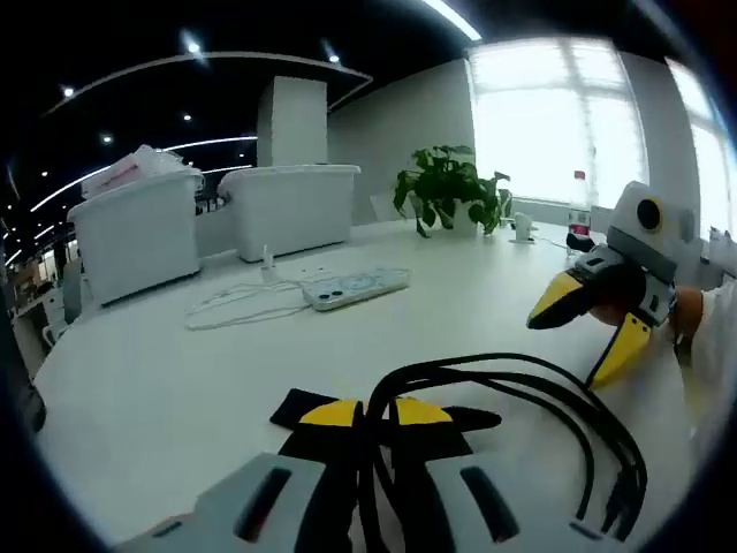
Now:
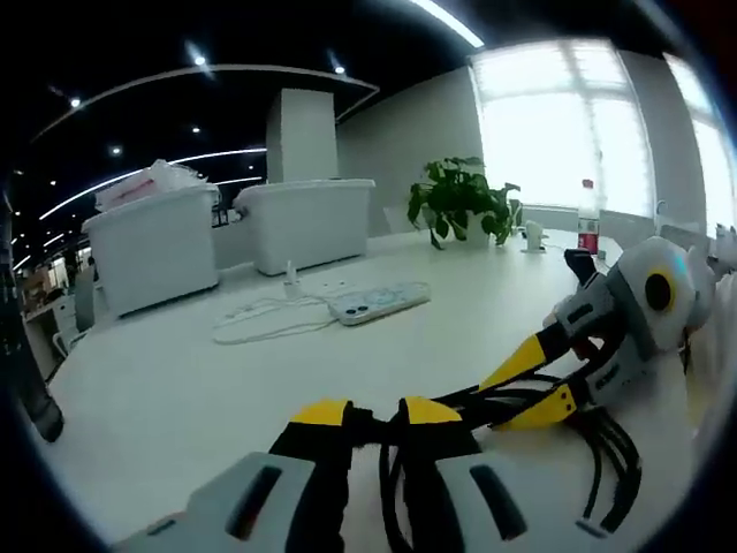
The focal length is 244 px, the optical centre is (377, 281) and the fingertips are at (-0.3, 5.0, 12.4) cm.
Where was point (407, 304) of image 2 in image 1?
[384, 290]
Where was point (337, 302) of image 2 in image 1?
[312, 287]
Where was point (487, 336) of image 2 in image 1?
[473, 324]
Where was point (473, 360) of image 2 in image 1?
[453, 348]
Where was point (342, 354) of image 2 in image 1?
[312, 339]
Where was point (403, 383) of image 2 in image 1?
[374, 370]
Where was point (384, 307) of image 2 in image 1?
[359, 292]
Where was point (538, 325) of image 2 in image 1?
[524, 315]
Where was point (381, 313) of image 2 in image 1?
[356, 299]
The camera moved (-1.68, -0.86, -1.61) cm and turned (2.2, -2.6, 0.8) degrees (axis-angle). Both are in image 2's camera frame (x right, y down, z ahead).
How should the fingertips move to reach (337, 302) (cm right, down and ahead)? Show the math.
Same point in image 1: (312, 287)
Lens distortion: too large to triangulate
Depth ≈ 36.0 cm
Right of the camera = (x - centre x) * depth / focal length = (337 - 377) * 36.0 / 244 = -5.9 cm
Down from the camera = (y - centre y) * depth / focal length = (302 - 281) * 36.0 / 244 = 3.1 cm
Offset = (right, down, depth) - fingertips = (-5.9, 3.1, 36.0) - (-0.3, 5.0, 12.4) = (-5.6, -1.9, 23.6) cm
Between the fingers? no
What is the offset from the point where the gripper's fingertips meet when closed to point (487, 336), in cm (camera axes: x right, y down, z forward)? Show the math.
Same point in image 1: (473, 324)
Lens distortion: small
Corrected for the turn = (473, 324) rotated by (-2.2, 2.6, -0.8) degrees = (487, 333)
Shift in y = 333 - 336 = -3 px, too small to triangulate
Depth ≈ 25.6 cm
Right of the camera ≈ 12.8 cm
Down from the camera ≈ 6.4 cm
Offset = (right, down, depth) - fingertips = (12.8, 6.4, 25.6) - (-0.3, 5.0, 12.4) = (13.1, 1.4, 13.2) cm
Between the fingers? no
